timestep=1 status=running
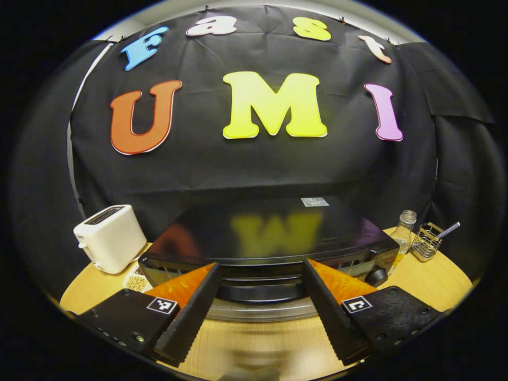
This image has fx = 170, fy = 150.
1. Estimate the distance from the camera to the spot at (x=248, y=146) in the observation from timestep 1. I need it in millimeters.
487
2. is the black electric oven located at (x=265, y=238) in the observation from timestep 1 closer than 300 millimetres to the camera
yep
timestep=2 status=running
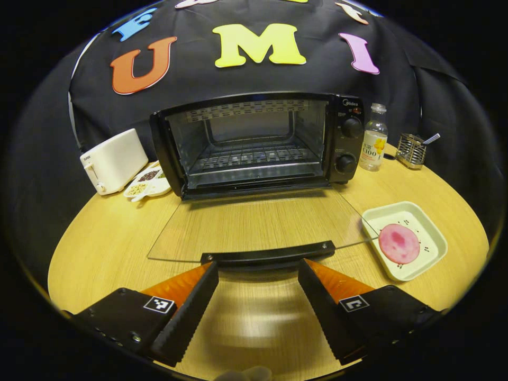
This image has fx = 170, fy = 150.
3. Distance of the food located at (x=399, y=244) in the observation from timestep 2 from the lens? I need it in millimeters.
164
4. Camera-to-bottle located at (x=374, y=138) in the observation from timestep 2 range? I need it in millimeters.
286
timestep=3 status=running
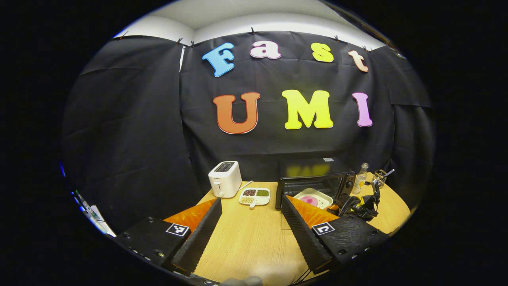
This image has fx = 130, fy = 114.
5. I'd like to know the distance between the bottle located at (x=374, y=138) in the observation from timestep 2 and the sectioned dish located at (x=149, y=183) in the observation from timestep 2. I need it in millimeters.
537
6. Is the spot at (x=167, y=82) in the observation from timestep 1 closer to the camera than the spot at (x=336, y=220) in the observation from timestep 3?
nope
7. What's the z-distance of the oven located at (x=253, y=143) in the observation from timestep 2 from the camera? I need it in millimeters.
430
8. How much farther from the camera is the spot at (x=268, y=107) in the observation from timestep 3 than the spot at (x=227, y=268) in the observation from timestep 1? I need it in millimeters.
606
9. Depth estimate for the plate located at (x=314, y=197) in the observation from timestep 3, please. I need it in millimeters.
455
